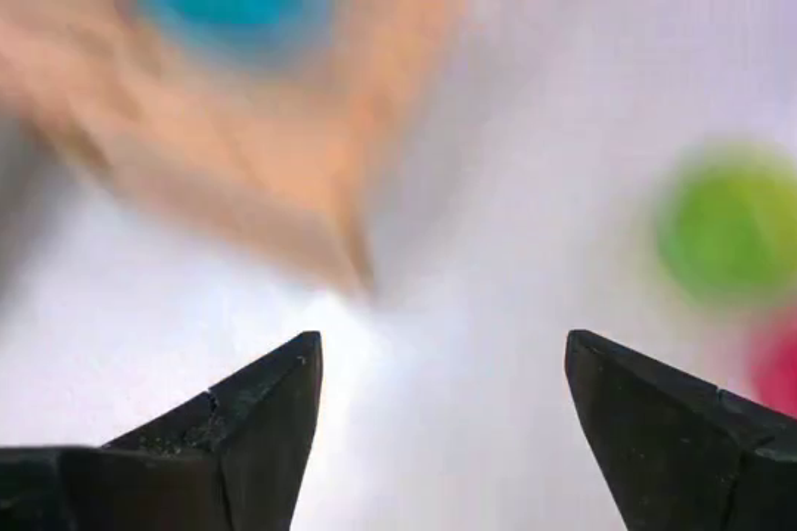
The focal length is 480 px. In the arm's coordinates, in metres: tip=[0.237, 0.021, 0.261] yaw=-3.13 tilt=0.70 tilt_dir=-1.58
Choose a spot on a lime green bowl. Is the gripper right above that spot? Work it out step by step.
Lime green bowl: pixel (743, 233)
Going straight down, the gripper lands at: (410, 419)
Gap right in the image ≈ 0.283 m
Gap up in the image ≈ 0.149 m
Image right, in the arm's axes = (cos(yaw), sin(yaw)) = (cos(-3.13), sin(-3.13)) = (-1.000, -0.012)
Image up, in the arm's axes = (-sin(yaw), cos(yaw)) = (0.012, -1.000)
Move = gap right × image right + gap up × image up = 0.283 × (-1.000, -0.012) + 0.149 × (0.012, -1.000) = (-0.281, -0.152) m
Target = tip + move = (0.237, 0.021) + (-0.281, -0.152) = (-0.044, -0.131) m
Length of the move = √((-0.281)² + (-0.152)²) = 0.319 m
Lined up (within 0.02 m)? 0.319 ≥ 0.02, so no
